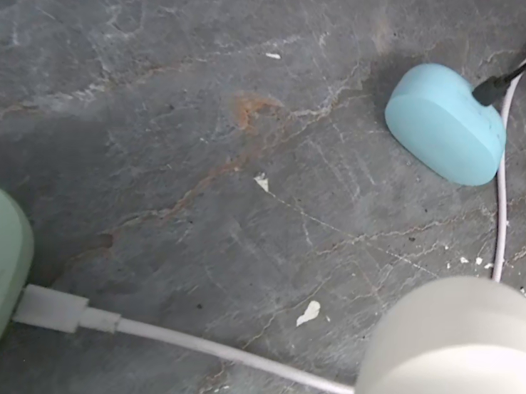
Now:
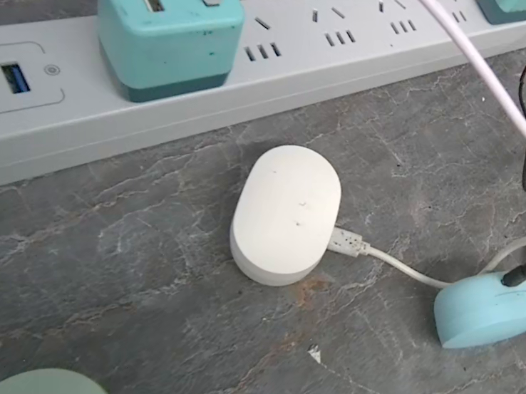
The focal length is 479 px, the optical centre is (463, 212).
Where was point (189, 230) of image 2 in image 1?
[104, 28]
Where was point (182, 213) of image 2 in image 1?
[93, 6]
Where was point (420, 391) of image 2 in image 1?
[377, 228]
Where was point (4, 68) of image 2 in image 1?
out of view
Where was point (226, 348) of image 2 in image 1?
[158, 167]
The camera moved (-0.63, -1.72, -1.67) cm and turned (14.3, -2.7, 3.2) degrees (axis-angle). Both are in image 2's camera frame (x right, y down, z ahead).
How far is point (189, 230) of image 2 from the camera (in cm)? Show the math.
In image 1: (104, 28)
Lens distortion: small, but non-square pixels can throw off triangulation
Depth by eye: about 20.8 cm
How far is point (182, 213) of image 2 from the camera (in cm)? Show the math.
In image 1: (93, 6)
Lens distortion: small, but non-square pixels can throw off triangulation
Depth by eye: about 20.9 cm
